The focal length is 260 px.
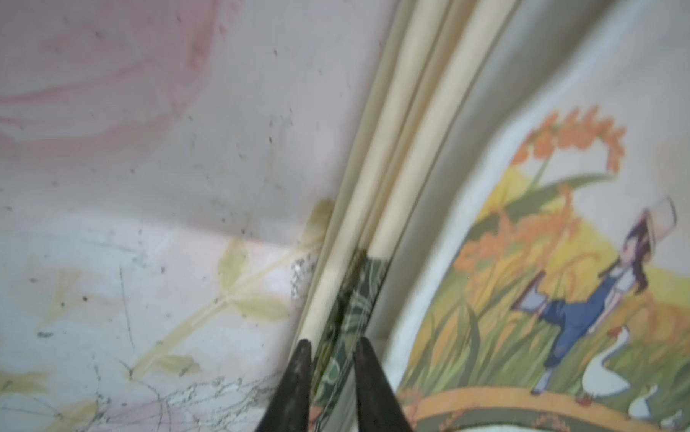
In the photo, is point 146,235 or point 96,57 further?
point 146,235

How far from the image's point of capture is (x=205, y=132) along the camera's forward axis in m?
0.09

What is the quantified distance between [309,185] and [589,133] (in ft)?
0.34

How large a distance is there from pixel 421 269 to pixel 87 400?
0.17m

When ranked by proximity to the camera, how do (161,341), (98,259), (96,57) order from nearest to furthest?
(96,57), (98,259), (161,341)

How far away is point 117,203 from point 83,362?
0.251 ft

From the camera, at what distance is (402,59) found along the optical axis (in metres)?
0.10

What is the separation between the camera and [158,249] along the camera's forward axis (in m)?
0.10

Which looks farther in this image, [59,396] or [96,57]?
[59,396]

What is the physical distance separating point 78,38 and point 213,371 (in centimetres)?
14.3

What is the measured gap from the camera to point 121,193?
93mm

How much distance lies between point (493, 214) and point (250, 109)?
102 mm

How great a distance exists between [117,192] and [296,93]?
0.249 ft

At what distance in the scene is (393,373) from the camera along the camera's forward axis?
11.0 centimetres

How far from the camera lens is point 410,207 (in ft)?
0.34

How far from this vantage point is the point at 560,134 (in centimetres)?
9.2

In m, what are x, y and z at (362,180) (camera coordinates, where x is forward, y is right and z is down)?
(0.106, 0.007, -0.014)

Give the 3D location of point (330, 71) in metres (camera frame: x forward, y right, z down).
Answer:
(0.098, -0.006, -0.053)

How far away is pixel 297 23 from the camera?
8.9 cm

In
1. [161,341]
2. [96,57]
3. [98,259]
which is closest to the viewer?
[96,57]

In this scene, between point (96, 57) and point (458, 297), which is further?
point (458, 297)

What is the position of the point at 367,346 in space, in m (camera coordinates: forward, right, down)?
(0.090, 0.008, 0.042)

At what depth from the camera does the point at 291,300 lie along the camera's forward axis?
0.435 feet
